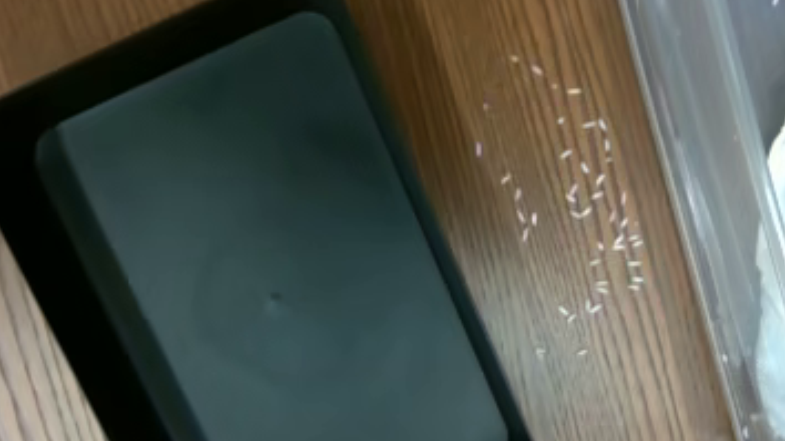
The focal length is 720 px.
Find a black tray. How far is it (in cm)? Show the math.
Position in the image: (194, 171)
Opposite edges: (79, 373), (433, 222)
Span in the image = sqrt((433 - 79)**2 + (373 - 222)**2) = 385 px
Physical span ~ 19.3 cm
Distance from the camera = focal length * physical span / span in the image = 720 * 19.3 / 385 = 36.1 cm
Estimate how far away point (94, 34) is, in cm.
35.4
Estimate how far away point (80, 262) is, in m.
0.369
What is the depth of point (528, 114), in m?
0.356
